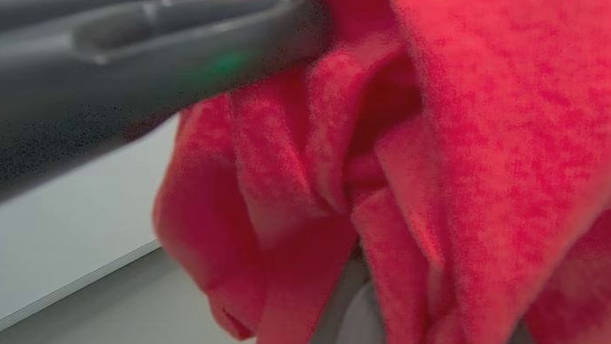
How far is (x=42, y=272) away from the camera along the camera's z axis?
0.64 m

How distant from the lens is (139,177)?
0.66 m

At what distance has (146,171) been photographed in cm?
66.0

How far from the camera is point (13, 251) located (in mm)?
603

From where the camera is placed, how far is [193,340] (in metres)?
0.66

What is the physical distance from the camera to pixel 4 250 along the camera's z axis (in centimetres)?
59.4

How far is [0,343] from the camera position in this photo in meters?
0.68

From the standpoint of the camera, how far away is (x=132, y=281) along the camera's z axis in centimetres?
74.9

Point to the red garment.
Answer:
(548,55)
